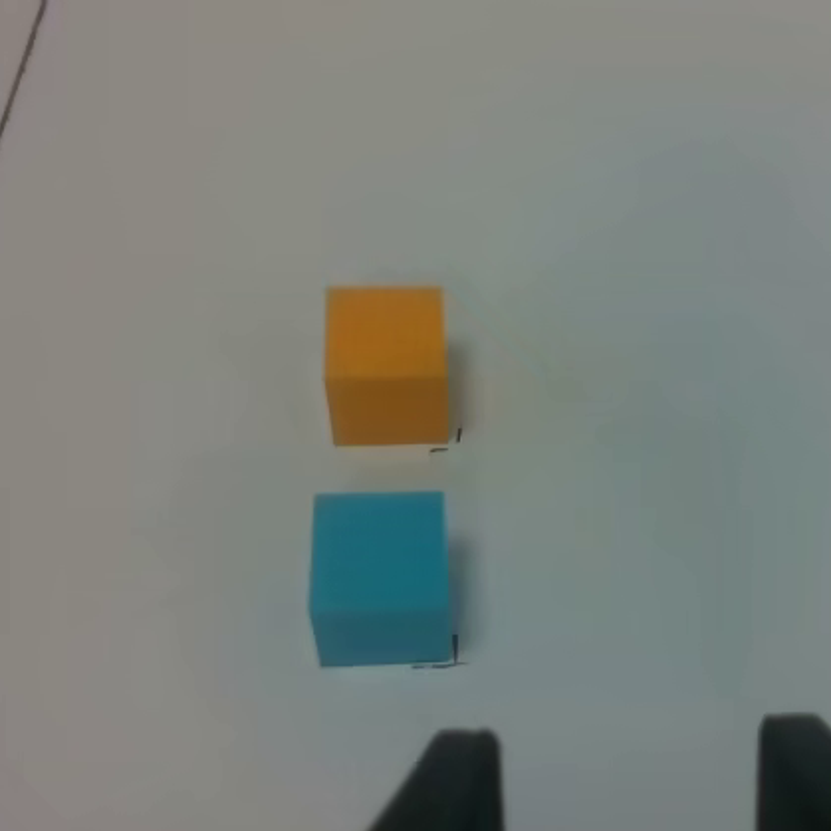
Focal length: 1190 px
sideways alignment to the blue block located at [377, 576]: 6 cm to the left.
sideways offset of the orange block located at [385, 363] from fingertips: 7 cm to the left.
the orange block located at [385, 363] forward offset from the fingertips along the gripper's axis: 28 cm.
tool tip to the blue block located at [377, 576] along axis: 22 cm.
